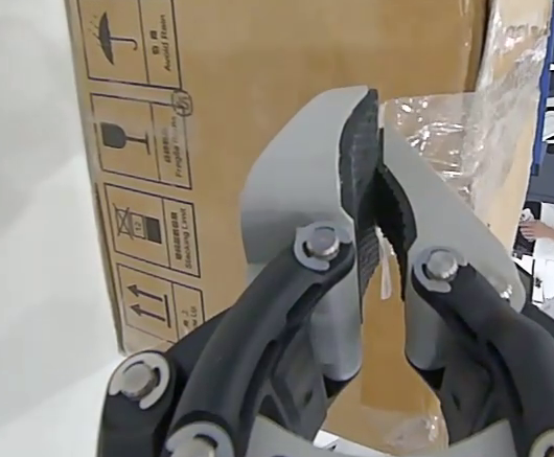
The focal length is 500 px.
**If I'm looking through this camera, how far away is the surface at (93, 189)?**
23.6 centimeters

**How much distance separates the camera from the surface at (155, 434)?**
7.6 centimeters

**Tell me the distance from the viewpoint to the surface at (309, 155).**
10.0 centimeters

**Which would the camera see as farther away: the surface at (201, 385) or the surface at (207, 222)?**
The surface at (207, 222)

